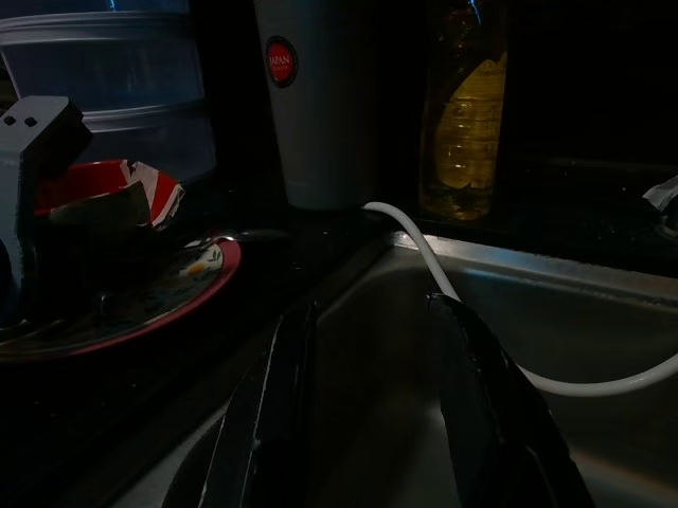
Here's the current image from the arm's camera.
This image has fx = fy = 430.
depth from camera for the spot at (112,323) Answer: 28.3 centimetres
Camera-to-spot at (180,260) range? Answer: 36.3 centimetres
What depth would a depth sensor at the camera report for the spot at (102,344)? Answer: 24.3 centimetres
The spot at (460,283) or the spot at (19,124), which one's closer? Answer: the spot at (19,124)
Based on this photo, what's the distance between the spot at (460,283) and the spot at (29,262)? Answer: 34.4 centimetres
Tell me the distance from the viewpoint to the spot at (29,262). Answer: 24.0 centimetres
